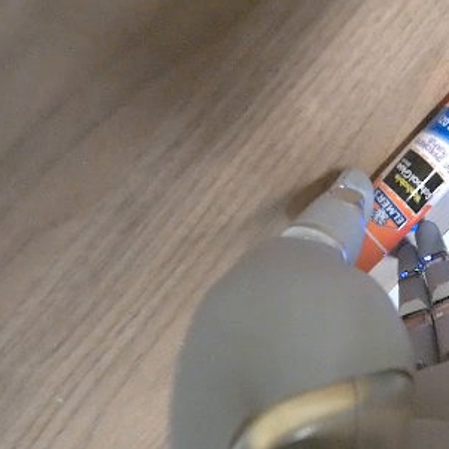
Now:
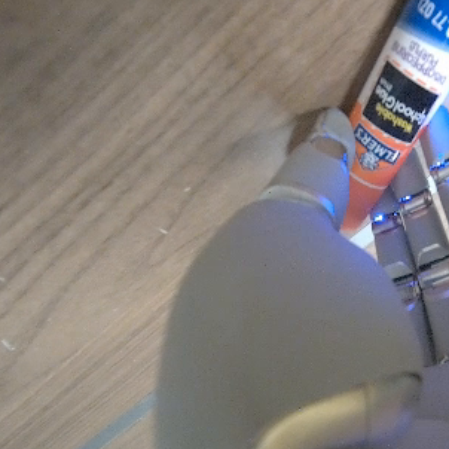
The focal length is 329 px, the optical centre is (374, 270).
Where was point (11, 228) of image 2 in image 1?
[67, 358]
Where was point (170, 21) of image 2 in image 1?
[172, 194]
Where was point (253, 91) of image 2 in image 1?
[241, 226]
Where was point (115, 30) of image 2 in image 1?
[135, 209]
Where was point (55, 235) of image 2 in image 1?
[99, 359]
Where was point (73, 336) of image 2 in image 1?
[116, 446]
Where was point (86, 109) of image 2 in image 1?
[118, 263]
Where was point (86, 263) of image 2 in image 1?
[124, 379]
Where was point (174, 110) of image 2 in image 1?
[182, 251]
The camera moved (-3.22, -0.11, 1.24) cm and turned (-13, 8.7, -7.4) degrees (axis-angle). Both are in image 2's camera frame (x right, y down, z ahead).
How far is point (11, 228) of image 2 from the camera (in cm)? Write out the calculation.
Match in image 1: (67, 358)
Lens distortion: small, but non-square pixels can throw off triangulation
Depth: about 10.7 cm
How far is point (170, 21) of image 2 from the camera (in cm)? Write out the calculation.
Match in image 1: (172, 194)
Lens distortion: small, but non-square pixels can throw off triangulation
Depth: about 8.7 cm
